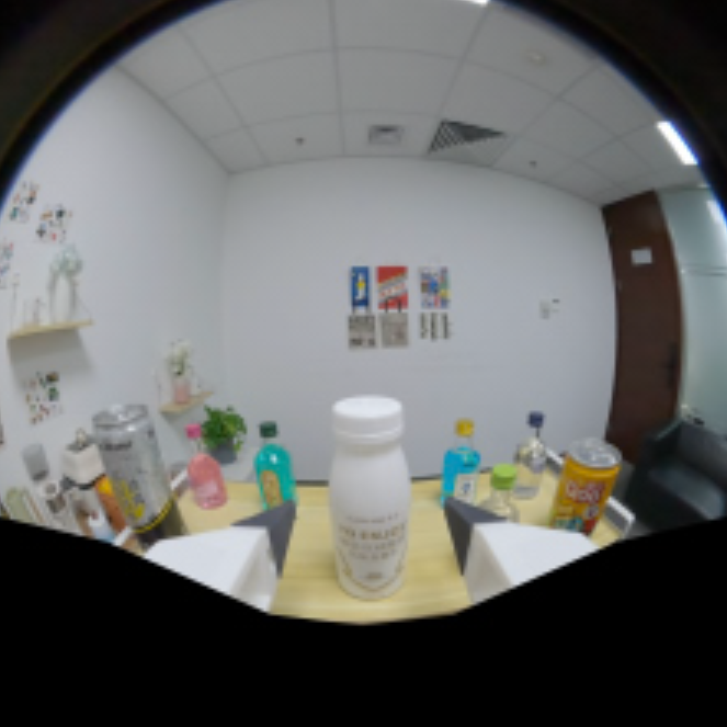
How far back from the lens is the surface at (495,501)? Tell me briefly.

From the viewpoint of this photo, the surface at (495,501) is 6.6 in away.

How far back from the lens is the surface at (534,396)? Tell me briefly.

From the viewpoint of this photo, the surface at (534,396) is 80.2 in away.

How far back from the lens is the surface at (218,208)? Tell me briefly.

From the viewpoint of this photo, the surface at (218,208) is 66.9 in away.

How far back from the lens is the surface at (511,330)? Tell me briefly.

From the viewpoint of this photo, the surface at (511,330) is 77.5 in away.

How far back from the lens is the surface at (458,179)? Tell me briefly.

From the viewpoint of this photo, the surface at (458,179) is 71.5 in away.

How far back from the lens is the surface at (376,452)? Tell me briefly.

From the viewpoint of this photo, the surface at (376,452) is 5.8 in away.

